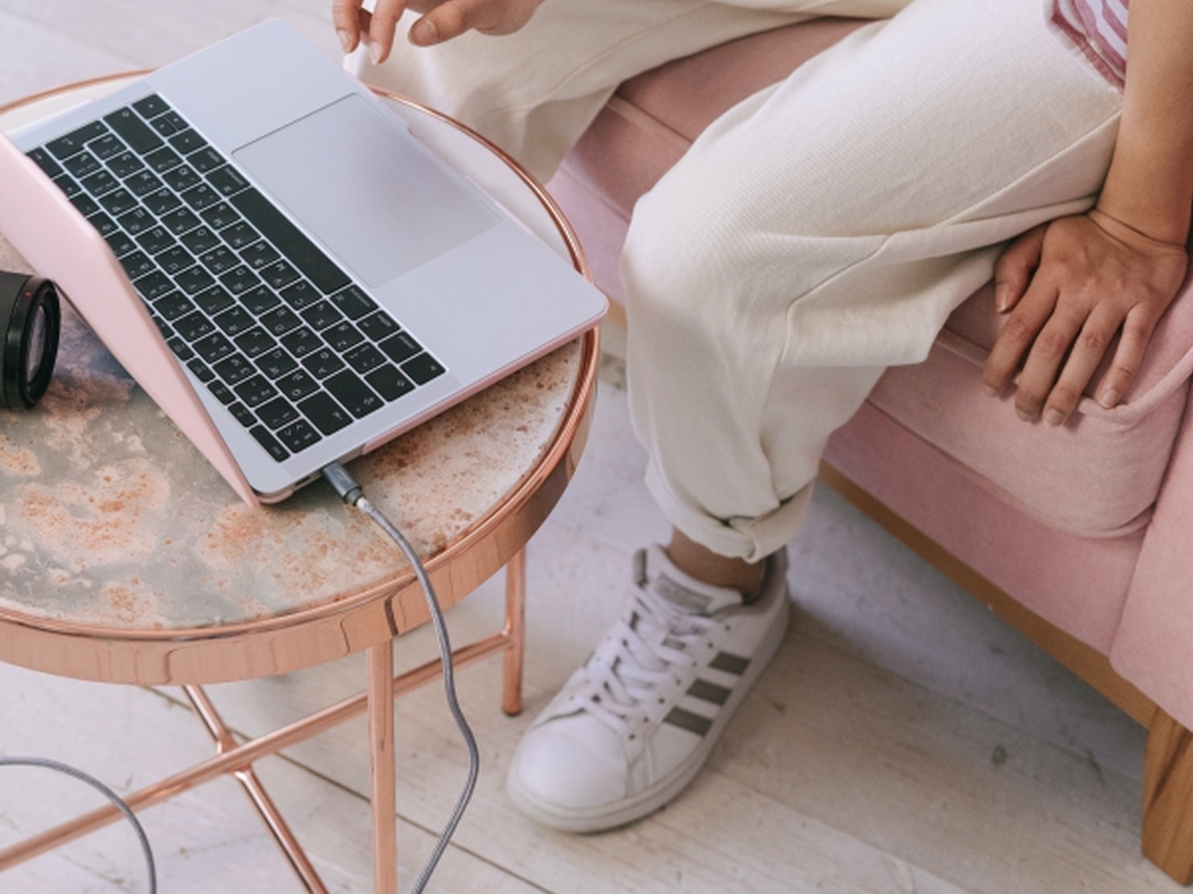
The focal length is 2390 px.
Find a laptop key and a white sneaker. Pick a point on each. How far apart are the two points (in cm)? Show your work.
Laptop key: at (291, 242), depth: about 122.2 cm
White sneaker: at (647, 699), depth: about 147.1 cm
Offset in the image plane: about 34.2 cm
Depth offset = 147.1 - 122.2 = 24.9 cm
Total distance = sqrt(offset in the image plane^2 + depth offset^2) = sqrt(34.2^2 + 24.9^2) = 42.3 cm
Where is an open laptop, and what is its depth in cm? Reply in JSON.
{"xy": [252, 246], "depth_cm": 122.2}
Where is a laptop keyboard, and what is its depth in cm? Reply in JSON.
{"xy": [234, 281], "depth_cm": 120.3}
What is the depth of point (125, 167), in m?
1.272
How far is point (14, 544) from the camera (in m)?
1.113
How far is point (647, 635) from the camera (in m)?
1.499
